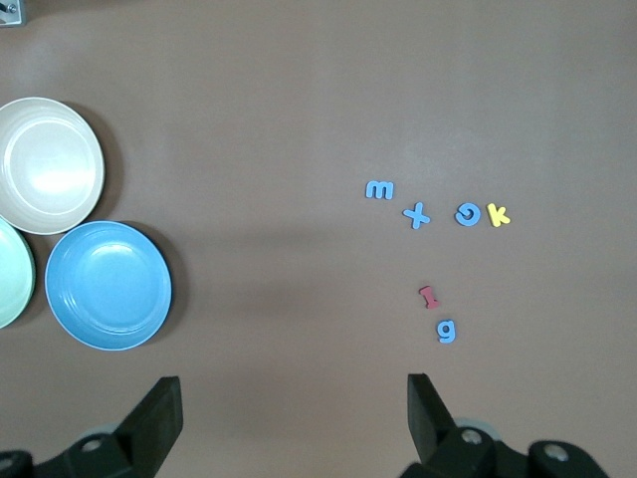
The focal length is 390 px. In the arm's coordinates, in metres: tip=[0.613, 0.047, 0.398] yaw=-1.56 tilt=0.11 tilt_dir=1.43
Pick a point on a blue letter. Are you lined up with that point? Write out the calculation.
Blue letter: pixel (381, 189)
Where the gripper would land: (340, 254)
Error right in the image: about 0.059 m
Error up in the image: about 0.091 m
Image right, in the arm's axes = (cos(yaw), sin(yaw)) = (cos(-1.56), sin(-1.56)) = (0.011, -1.000)
Image up, in the arm's axes = (-sin(yaw), cos(yaw)) = (1.000, 0.011)
Move = error right * image right + error up * image up = 0.059 * (0.011, -1.000) + 0.091 * (1.000, 0.011) = (0.092, -0.058) m
Target = tip + move = (0.613, 0.047) + (0.092, -0.058) = (0.705, -0.011) m
Distance to move = sqrt(0.092^2 + (-0.058)^2) = 0.109 m
Lined up (within 0.02 m)? 0.109 >= 0.02, so no
